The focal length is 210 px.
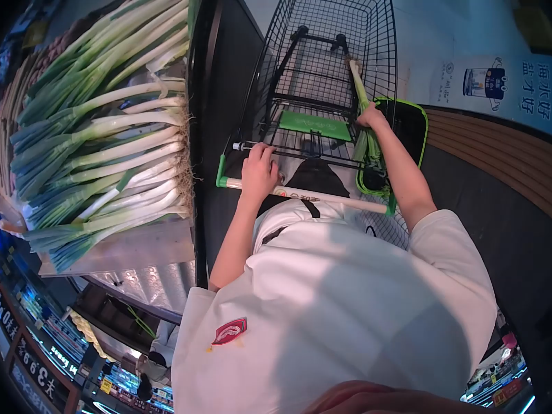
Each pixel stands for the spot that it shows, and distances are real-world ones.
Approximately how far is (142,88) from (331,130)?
0.635 m

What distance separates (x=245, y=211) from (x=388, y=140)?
0.390 metres

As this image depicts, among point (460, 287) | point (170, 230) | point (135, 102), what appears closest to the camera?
point (460, 287)

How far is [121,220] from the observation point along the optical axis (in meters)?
0.510

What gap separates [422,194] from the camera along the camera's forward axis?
1.252ft

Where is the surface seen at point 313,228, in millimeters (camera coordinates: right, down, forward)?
(72, 40, 397)

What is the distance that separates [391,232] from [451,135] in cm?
61.9

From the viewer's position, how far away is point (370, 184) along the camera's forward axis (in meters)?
1.164

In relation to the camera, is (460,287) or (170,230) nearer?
(460,287)

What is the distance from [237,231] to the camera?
49.6 centimetres

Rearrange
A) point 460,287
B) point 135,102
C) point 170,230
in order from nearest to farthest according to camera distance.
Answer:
point 460,287 → point 135,102 → point 170,230

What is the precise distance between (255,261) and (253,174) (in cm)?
21.3

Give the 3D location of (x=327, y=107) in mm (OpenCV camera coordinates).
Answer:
(249, -488, 938)

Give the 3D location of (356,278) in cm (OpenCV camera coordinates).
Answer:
(10.4, 9.3, 25.0)

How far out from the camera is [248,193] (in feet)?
1.687

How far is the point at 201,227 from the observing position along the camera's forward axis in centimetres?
71.6

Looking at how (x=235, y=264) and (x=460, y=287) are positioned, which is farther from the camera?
(x=235, y=264)

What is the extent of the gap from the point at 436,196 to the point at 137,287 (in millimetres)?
1433

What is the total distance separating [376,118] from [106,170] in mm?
748

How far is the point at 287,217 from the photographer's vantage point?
0.490 meters

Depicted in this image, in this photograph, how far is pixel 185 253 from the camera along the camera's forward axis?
29.67 inches

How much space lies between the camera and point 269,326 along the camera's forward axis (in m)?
0.244
